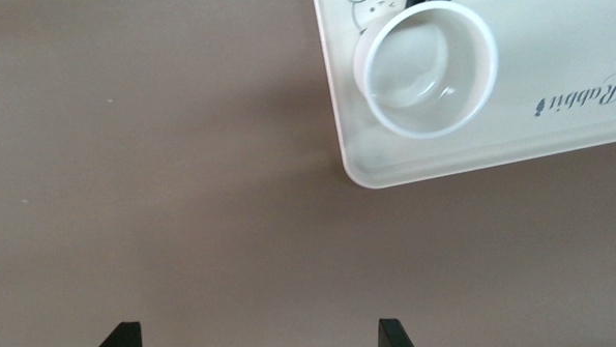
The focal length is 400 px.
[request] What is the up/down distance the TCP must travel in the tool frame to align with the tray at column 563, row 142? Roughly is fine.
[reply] up by 76 mm
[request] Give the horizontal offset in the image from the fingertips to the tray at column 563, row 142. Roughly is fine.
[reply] right by 280 mm
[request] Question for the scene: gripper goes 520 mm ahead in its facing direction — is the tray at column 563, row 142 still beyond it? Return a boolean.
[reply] false
